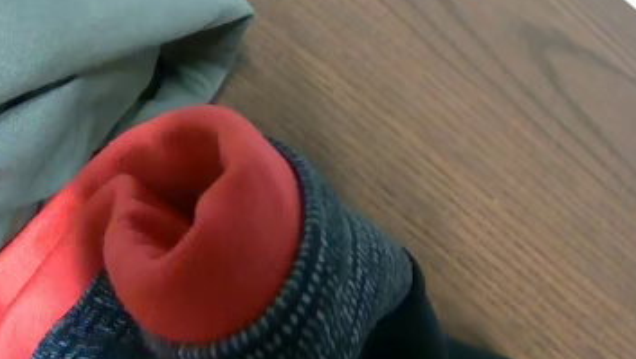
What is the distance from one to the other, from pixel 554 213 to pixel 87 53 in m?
0.215

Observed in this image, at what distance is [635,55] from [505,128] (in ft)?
0.452

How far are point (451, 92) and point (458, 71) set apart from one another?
0.049 feet

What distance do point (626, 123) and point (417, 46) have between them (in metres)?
0.131

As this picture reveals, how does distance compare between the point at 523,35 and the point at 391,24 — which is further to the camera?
the point at 523,35

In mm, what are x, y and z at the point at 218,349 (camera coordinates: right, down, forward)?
(-12, 21, 72)

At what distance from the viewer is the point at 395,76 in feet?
0.850

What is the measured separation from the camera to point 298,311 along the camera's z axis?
0.074 meters

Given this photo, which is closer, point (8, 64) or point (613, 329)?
point (8, 64)

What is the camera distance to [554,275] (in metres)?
0.250

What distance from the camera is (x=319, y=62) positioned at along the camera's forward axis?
0.243 m

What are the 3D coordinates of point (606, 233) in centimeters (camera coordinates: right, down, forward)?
(13.1, 2.5, 27.5)

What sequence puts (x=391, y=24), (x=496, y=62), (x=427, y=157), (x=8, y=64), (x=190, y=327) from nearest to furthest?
(x=190, y=327) < (x=8, y=64) < (x=427, y=157) < (x=391, y=24) < (x=496, y=62)

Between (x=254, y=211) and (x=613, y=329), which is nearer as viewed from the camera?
(x=254, y=211)

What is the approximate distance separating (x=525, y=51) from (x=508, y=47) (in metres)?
0.011

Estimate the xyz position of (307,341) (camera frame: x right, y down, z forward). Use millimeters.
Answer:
(-2, 20, 74)

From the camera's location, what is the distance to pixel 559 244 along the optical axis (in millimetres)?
258

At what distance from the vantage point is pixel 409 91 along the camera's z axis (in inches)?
10.20

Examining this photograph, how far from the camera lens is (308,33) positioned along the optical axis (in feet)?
0.812

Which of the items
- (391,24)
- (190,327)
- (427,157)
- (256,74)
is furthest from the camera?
(391,24)

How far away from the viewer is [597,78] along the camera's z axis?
0.327 metres

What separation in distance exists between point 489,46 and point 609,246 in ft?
0.362

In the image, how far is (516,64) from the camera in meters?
0.301
